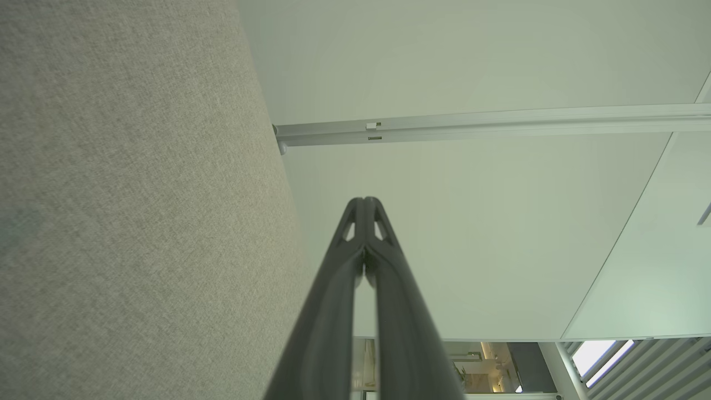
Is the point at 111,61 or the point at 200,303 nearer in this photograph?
the point at 111,61

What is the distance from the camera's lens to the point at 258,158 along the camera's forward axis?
31.0 centimetres

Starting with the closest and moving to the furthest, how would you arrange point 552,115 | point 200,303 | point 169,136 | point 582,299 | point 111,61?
point 111,61 < point 169,136 < point 200,303 < point 552,115 < point 582,299

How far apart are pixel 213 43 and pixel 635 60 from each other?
2.502 ft

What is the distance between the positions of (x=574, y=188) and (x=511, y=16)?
476 mm

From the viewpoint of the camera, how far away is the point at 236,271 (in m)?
0.249

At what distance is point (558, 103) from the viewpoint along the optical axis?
23.07 inches

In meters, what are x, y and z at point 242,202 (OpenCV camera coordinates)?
(-0.112, 0.012, 0.265)

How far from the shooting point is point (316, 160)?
732mm

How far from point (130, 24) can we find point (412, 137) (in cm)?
57.5

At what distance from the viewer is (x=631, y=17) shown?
1.593 feet

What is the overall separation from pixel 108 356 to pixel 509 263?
966mm

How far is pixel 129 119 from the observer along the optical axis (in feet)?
0.485

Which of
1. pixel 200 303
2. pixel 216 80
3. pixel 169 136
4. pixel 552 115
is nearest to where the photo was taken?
pixel 169 136

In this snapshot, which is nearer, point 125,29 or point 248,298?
point 125,29

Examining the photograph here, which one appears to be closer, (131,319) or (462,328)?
(131,319)

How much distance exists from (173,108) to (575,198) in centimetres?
90.3

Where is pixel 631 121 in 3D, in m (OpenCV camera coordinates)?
(0.623, -0.157, 0.592)

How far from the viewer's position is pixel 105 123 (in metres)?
0.135

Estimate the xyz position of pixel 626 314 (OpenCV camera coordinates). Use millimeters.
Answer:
(1030, 478, 985)

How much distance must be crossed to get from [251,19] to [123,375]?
0.623 meters

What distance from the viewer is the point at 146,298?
0.515ft

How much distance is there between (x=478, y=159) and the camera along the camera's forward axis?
687mm
